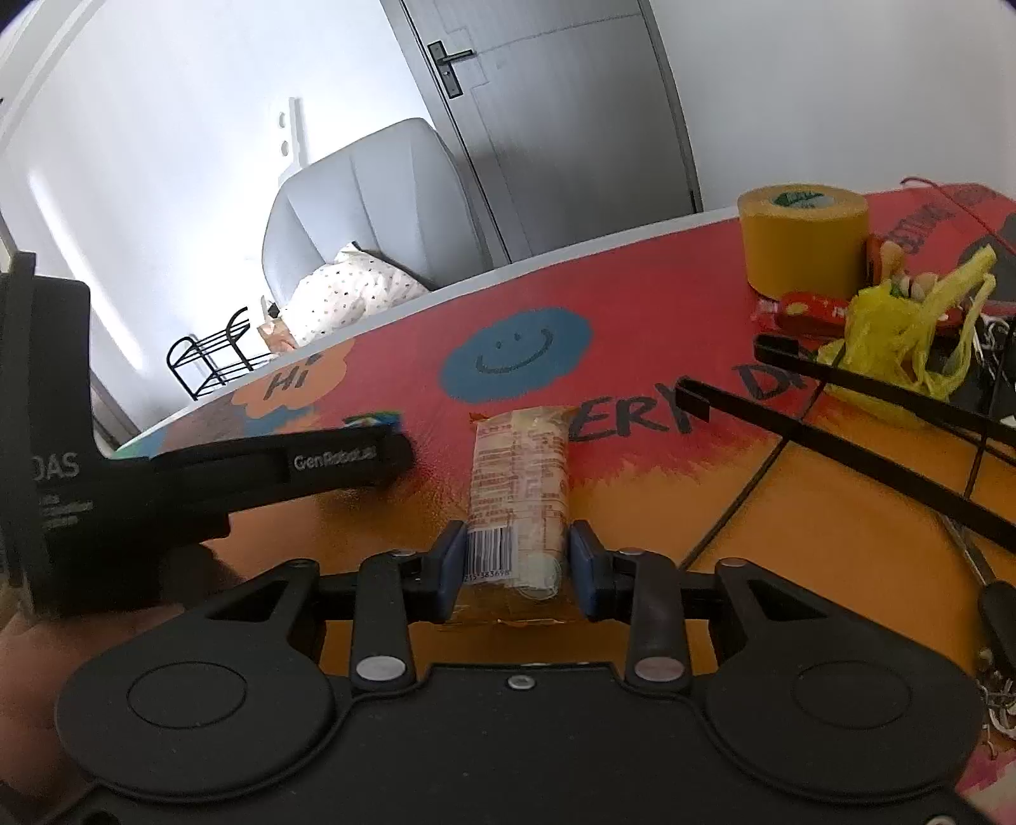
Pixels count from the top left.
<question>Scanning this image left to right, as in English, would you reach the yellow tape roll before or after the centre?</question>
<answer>After.</answer>
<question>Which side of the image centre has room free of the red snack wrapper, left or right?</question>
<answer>Left.</answer>
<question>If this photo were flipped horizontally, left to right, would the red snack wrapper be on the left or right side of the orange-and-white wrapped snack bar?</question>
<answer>Left.</answer>
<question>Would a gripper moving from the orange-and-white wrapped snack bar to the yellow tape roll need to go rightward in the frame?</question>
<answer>Yes.</answer>
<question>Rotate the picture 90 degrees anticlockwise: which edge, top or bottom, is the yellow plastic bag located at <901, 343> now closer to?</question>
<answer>Top.</answer>
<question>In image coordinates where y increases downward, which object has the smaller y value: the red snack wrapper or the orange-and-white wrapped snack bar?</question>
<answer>The red snack wrapper.</answer>
